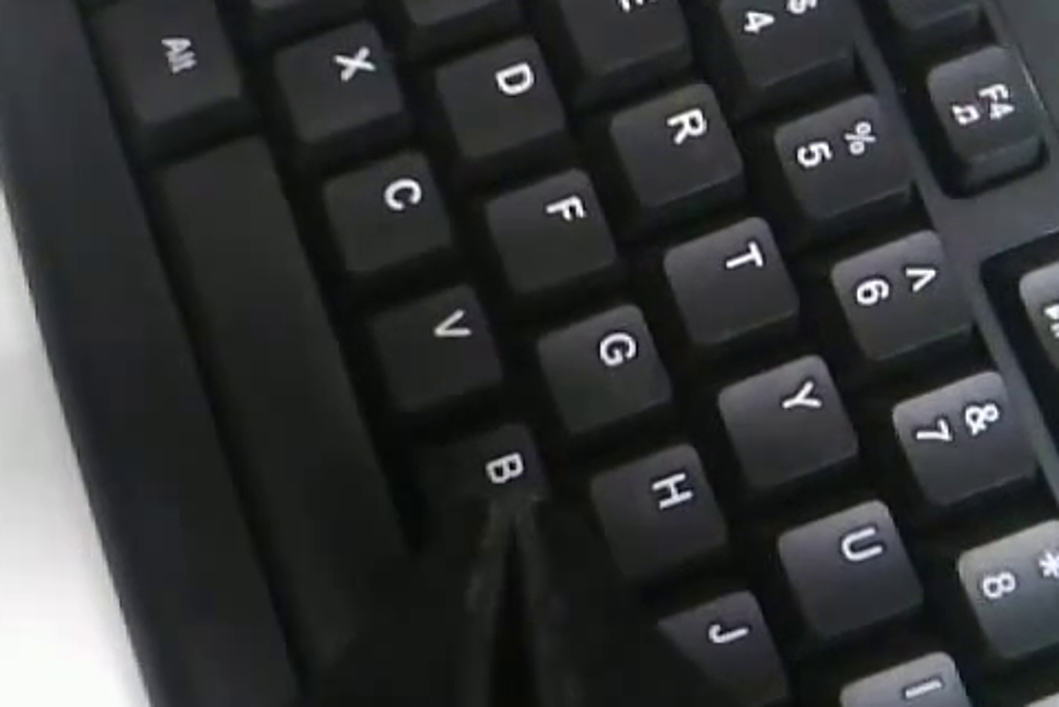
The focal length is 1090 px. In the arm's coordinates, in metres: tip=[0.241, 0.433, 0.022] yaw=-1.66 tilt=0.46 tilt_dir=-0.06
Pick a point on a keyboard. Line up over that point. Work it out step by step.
Keyboard: at (703, 193)
Spot straight below the gripper: (508, 618)
Gap right in the picture ~ 0.023 m
Gap up in the picture ~ 0.053 m
Picture right, in the arm's axes = (cos(yaw), sin(yaw)) = (cos(-1.66), sin(-1.66)) = (-0.089, -0.996)
Picture up, in the arm's axes = (-sin(yaw), cos(yaw)) = (0.996, -0.089)
Move = gap right * picture right + gap up * picture up = 0.023 * (-0.089, -0.996) + 0.053 * (0.996, -0.089) = (0.051, -0.028) m
Target = tip + move = (0.241, 0.433) + (0.051, -0.028) = (0.292, 0.405) m
Distance to move = sqrt(0.051**2 + (-0.028)**2) = 0.058 m
Lined up before the move (within 0.02 m)? 0.058 >= 0.02, so no
